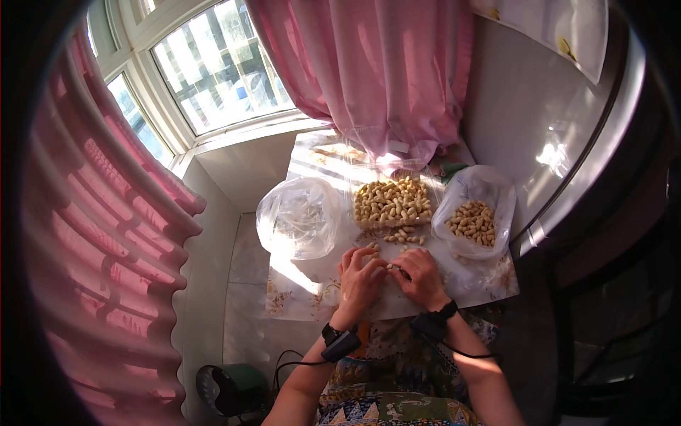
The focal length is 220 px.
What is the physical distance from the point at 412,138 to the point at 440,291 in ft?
1.478

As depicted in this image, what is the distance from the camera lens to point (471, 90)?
0.568 meters

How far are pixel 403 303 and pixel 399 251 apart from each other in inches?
4.62

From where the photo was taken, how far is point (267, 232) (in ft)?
1.559

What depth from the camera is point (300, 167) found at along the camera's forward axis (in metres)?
0.656

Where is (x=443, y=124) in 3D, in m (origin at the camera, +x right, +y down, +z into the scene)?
(0.302, -0.278, 0.638)

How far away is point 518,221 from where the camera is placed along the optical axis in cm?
41.6

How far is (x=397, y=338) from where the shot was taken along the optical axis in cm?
44.0

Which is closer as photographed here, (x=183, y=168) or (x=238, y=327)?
(x=183, y=168)

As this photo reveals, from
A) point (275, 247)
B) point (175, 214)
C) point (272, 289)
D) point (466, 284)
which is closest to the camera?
point (466, 284)

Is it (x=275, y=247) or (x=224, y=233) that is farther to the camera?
(x=224, y=233)

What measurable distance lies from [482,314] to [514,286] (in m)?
0.101

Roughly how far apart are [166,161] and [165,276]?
595 millimetres

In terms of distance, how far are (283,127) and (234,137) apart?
0.243 m

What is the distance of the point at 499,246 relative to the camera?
1.312 feet

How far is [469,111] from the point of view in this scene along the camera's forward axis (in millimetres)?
603

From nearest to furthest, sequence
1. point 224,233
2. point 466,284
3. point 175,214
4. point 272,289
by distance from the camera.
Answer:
point 466,284 < point 272,289 < point 175,214 < point 224,233

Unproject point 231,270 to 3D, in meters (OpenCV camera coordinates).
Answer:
(-0.683, 0.347, 1.053)

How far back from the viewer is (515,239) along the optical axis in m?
0.424

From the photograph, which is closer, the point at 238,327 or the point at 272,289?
the point at 272,289

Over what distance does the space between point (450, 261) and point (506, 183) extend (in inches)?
9.65

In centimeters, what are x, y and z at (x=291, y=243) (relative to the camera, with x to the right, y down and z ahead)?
(-15.2, 8.7, 51.7)

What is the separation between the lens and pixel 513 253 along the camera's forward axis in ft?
1.406
